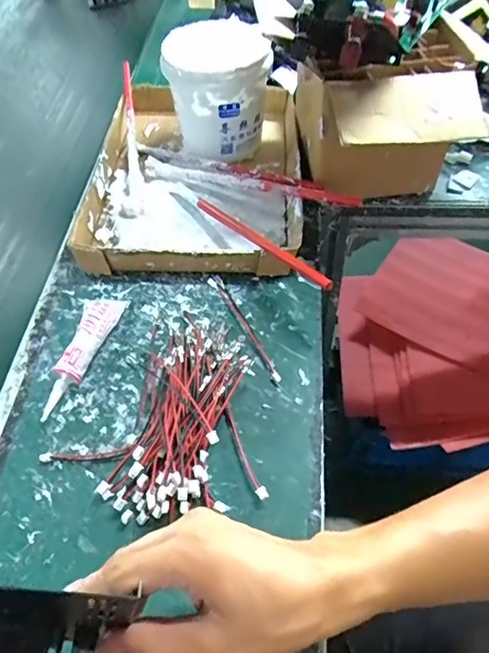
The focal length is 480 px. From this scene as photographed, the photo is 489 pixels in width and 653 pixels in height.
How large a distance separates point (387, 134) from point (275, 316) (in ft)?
0.62

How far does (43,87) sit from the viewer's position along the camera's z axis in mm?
783

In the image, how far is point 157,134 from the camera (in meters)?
0.66

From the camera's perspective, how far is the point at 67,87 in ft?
2.55

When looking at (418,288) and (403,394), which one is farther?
(418,288)

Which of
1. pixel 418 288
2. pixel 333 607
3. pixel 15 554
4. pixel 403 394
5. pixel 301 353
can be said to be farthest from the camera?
pixel 418 288

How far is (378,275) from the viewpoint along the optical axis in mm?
1040

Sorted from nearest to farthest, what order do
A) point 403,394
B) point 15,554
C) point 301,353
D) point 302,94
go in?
point 15,554 < point 301,353 < point 302,94 < point 403,394

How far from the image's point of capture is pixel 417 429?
855 mm

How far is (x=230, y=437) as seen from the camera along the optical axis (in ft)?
1.30

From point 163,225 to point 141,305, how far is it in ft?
0.38

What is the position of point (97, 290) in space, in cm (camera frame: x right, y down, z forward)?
(-15.2, -3.7, 49.7)

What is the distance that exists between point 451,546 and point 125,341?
31.6cm

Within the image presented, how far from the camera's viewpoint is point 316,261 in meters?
0.51

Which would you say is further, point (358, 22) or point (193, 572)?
point (358, 22)

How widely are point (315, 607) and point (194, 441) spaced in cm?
15.6

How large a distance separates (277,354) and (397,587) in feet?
0.73

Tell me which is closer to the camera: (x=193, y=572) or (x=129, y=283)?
(x=193, y=572)

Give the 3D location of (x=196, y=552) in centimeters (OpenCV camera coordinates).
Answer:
(-2.3, 10.9, 23.2)

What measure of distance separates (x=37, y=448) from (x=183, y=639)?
0.744ft

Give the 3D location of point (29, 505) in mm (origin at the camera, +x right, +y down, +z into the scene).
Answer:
(-168, 139, 374)

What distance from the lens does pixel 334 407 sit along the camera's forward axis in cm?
118.5

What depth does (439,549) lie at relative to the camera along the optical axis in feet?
0.89
